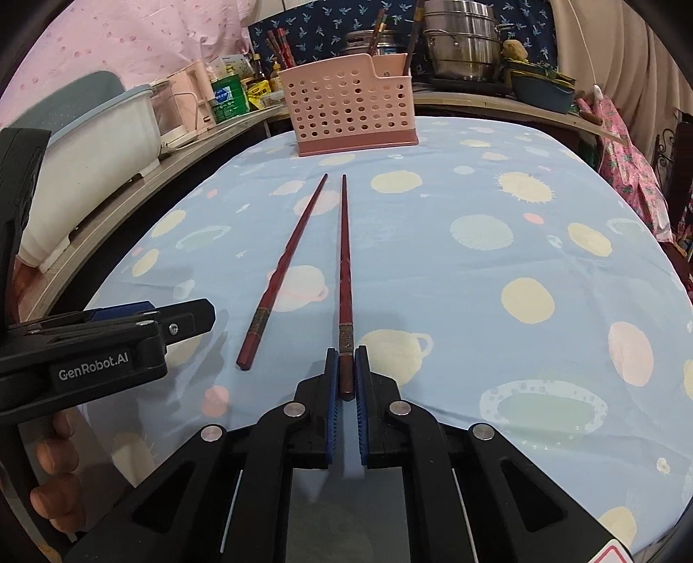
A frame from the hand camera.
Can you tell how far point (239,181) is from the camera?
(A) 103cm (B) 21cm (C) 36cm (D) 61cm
(C)
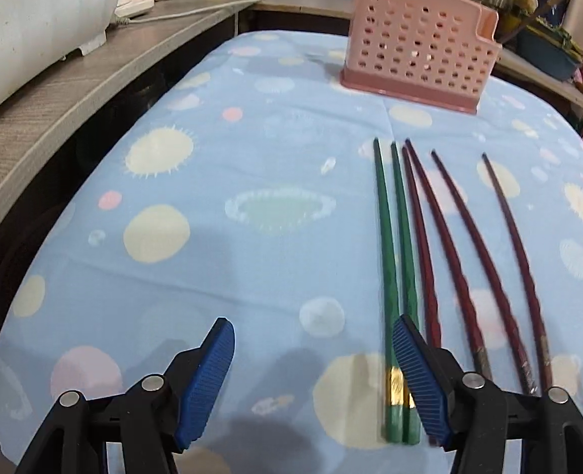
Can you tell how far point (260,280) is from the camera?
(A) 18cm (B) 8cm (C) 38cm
(A)
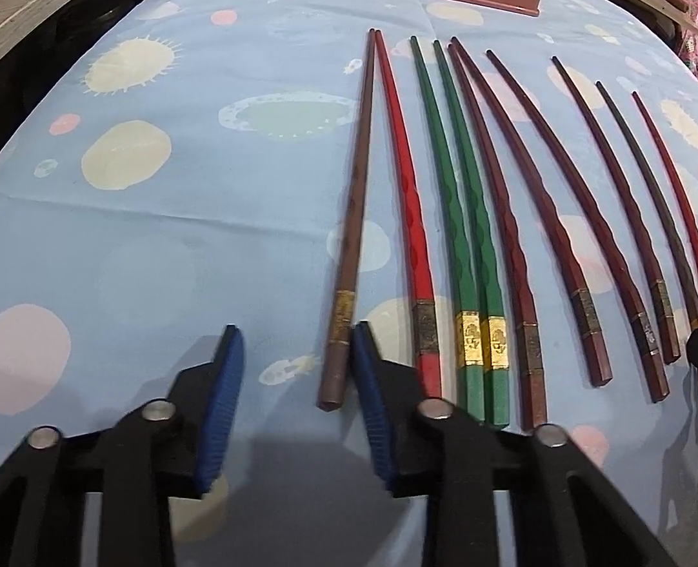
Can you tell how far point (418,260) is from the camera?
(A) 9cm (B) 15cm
(B)
